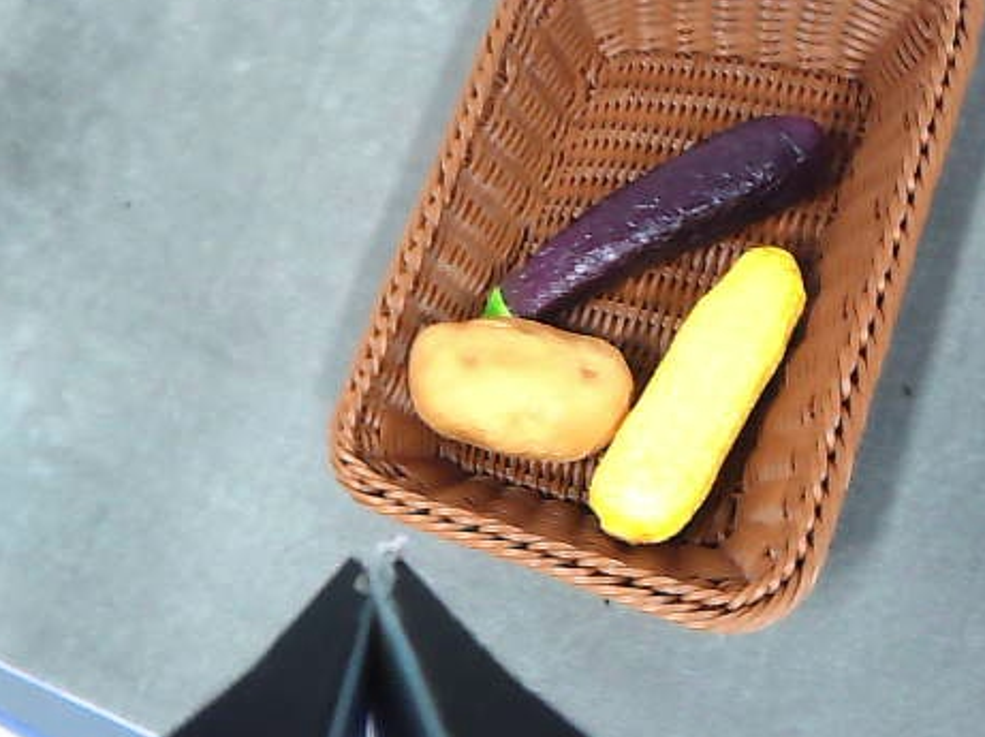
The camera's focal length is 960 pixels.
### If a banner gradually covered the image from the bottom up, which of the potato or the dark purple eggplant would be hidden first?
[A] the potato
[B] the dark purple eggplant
[A]

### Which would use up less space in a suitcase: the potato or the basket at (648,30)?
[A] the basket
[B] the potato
[B]

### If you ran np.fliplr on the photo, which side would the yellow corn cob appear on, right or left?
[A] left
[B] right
[A]

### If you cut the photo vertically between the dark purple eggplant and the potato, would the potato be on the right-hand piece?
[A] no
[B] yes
[A]

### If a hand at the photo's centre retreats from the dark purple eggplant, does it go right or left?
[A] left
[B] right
[A]

